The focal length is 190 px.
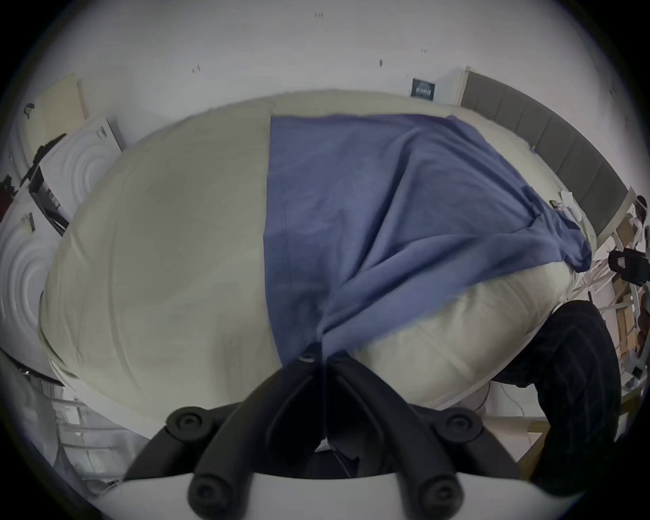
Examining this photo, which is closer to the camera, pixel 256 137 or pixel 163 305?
pixel 163 305

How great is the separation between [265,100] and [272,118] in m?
0.369

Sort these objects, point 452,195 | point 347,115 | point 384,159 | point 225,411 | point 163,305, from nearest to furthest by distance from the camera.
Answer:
point 225,411, point 163,305, point 452,195, point 384,159, point 347,115

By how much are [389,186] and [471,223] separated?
11.8cm

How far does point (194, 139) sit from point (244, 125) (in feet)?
0.474

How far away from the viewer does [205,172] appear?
10.01 inches

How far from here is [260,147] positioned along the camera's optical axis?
28.7 cm

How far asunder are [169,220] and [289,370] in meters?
0.253

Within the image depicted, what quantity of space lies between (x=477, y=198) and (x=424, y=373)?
0.858ft

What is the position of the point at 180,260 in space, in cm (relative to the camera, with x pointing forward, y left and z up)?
(17.0, 15.5, 0.0)

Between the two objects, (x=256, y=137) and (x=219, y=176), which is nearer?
(x=219, y=176)

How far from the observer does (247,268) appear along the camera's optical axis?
17.0cm

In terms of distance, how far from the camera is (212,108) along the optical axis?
0.618 metres

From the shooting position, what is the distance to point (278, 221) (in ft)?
0.637

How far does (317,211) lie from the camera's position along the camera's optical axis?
0.657 feet

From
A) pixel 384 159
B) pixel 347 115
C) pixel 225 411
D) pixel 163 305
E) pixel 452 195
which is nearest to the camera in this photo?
pixel 225 411

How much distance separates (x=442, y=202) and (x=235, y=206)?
0.854 feet

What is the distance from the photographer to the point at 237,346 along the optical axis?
13.6 cm

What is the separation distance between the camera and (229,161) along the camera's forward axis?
0.875ft

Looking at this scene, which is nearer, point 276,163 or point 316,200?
point 316,200

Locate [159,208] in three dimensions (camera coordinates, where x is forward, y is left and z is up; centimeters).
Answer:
(21.7, 25.6, 8.1)

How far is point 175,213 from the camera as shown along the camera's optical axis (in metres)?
0.207

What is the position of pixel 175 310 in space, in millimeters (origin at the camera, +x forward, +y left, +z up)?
(148, 147, -49)
